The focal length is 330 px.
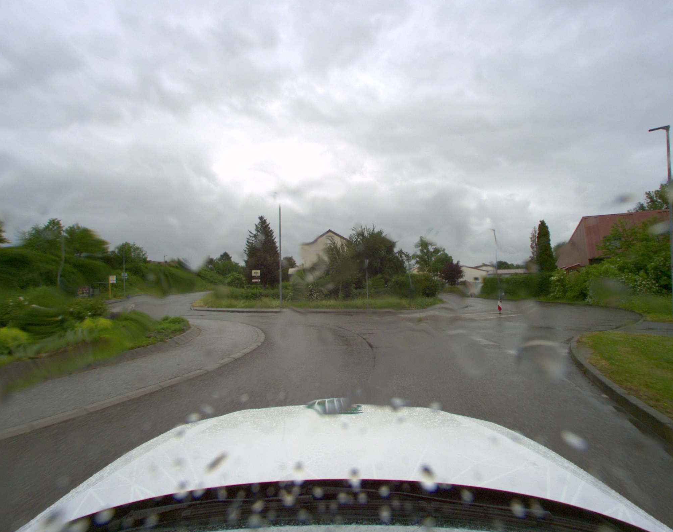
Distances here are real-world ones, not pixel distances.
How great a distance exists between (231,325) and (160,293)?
201 ft

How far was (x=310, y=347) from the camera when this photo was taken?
24.4ft

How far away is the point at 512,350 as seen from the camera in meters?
7.51

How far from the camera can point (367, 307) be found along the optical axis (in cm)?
2214

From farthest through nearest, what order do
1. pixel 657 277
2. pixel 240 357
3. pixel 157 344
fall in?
pixel 657 277 > pixel 157 344 > pixel 240 357

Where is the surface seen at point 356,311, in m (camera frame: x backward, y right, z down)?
(-20.45, 1.23, 2.84)

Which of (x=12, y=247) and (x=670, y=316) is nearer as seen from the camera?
(x=670, y=316)

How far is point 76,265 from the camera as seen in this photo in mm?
44512

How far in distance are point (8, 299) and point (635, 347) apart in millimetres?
15045

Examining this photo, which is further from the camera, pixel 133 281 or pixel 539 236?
pixel 133 281

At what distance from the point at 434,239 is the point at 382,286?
54110 mm

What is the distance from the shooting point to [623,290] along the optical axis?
21.8m

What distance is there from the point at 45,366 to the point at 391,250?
33283mm

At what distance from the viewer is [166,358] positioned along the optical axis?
6.16m

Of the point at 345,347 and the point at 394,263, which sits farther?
the point at 394,263

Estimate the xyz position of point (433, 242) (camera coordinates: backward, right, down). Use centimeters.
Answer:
(-8037, 2372, -553)

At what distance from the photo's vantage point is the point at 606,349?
6.67 metres

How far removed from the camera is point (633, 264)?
2254cm

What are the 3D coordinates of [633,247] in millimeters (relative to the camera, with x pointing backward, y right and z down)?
(-22246, 19843, -1216)

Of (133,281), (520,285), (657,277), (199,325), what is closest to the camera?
(199,325)

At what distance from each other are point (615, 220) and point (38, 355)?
41244 mm

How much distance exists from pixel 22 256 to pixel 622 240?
195 feet

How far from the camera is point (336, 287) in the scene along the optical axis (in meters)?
27.7
